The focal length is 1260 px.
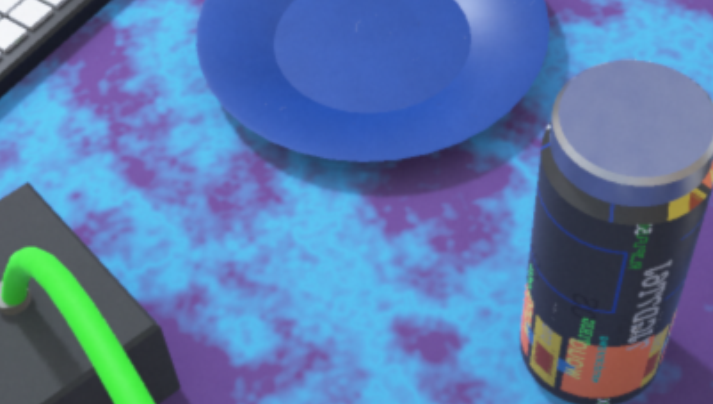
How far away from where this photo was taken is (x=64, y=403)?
486 mm

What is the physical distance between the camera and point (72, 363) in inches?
19.24

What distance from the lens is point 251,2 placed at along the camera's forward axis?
26.27 inches

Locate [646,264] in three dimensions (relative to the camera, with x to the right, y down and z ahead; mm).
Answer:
(100, 22, 438)

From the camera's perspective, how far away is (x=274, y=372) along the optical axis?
0.543m

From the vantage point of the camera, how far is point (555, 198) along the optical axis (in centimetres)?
43.2

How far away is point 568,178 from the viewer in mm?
423

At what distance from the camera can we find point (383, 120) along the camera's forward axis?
0.617 meters

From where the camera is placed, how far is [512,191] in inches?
23.50

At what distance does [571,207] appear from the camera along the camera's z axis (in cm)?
42.6
